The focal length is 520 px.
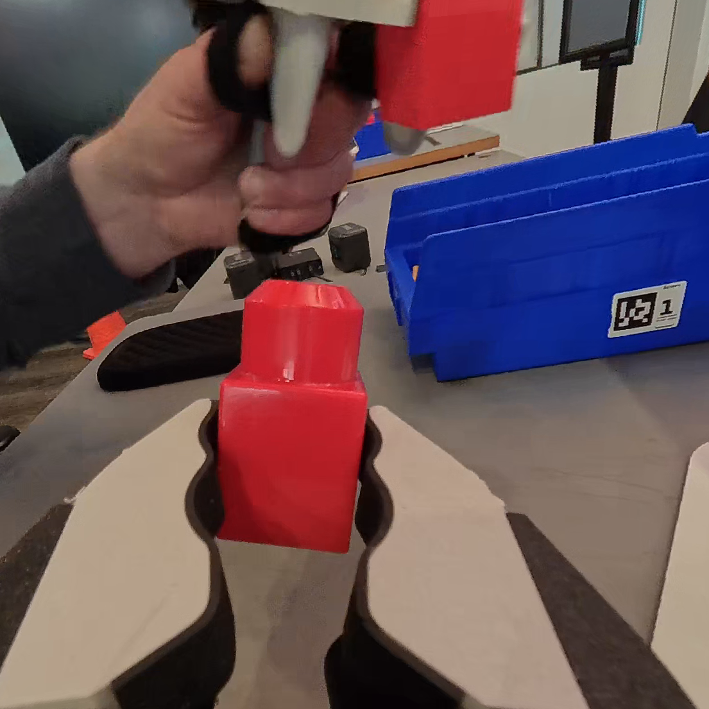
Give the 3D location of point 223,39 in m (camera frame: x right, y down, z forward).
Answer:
(-0.050, -0.109, 0.206)

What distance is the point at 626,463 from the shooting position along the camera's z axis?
0.275m

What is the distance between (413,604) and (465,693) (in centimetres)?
1.4

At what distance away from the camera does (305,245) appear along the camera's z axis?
1.100m

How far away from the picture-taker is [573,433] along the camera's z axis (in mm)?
305

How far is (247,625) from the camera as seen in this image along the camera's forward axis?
0.202m

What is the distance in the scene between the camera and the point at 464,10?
16.7cm

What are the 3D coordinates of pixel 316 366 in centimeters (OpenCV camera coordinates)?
(-0.9, 0.4, 11.1)

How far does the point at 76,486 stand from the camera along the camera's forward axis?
1.061 ft

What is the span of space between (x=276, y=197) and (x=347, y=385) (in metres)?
0.170

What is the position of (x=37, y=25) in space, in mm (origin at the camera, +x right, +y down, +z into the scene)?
(-1961, -1933, 3346)

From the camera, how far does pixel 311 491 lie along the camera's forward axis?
0.363ft

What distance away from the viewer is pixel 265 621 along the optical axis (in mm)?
203

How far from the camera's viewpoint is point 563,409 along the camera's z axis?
328mm
